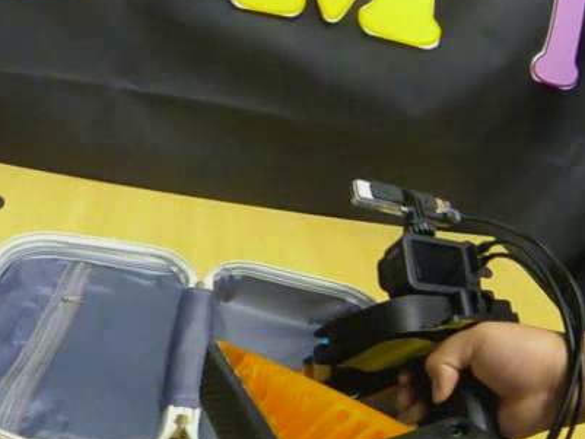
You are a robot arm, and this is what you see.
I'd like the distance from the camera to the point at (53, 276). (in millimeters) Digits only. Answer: 387
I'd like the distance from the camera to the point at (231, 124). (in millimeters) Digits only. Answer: 675
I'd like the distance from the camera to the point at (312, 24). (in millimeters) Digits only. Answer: 620
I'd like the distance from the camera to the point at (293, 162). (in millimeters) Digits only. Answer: 736
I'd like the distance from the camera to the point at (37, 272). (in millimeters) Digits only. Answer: 381
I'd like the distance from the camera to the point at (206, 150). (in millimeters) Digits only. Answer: 694
